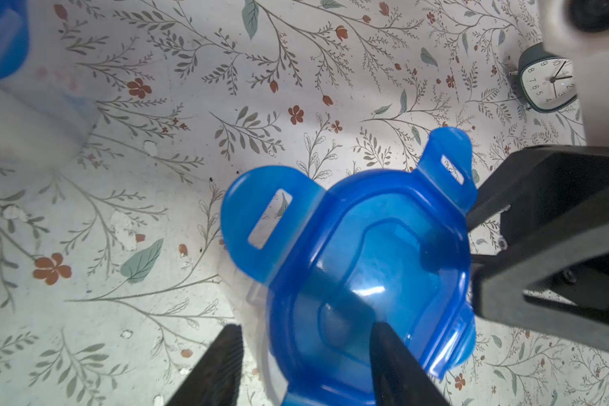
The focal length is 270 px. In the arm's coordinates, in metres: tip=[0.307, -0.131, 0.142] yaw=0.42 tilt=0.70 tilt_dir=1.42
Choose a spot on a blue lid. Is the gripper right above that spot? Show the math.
Blue lid: at (364, 278)
Where the gripper would land: (312, 337)
Gap right in the picture: about 0.013 m
Gap up in the picture: about 0.020 m
Picture right, in the arm's axes = (cos(yaw), sin(yaw)) = (cos(0.42), sin(0.42)) = (0.913, 0.408)
Picture up, in the arm's axes = (-sin(yaw), cos(yaw)) = (-0.408, 0.913)
Move = gap right * picture right + gap up * picture up = 0.013 * (0.913, 0.408) + 0.020 * (-0.408, 0.913) = (0.004, 0.024) m
Goal = tip + move = (0.307, -0.131) + (0.004, 0.024) = (0.311, -0.107) m
Distance to move = sqrt(0.004^2 + 0.024^2) = 0.024 m
Lined up (within 0.02 m)? 0.024 >= 0.02, so no
